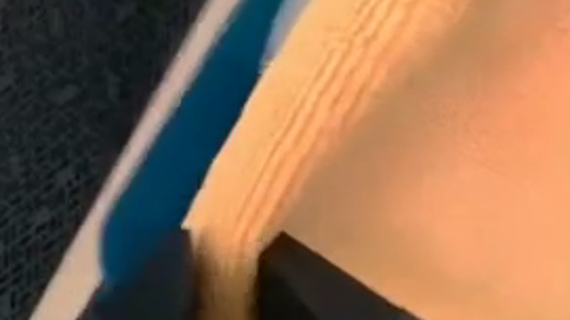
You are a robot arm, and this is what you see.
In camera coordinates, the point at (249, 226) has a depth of 100 millimetres.
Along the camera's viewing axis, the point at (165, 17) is 546 millimetres out.
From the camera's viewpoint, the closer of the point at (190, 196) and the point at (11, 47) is the point at (190, 196).
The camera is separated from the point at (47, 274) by 567 millimetres.
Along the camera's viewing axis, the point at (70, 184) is 565 millimetres out.
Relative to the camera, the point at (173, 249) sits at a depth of 95 millimetres.
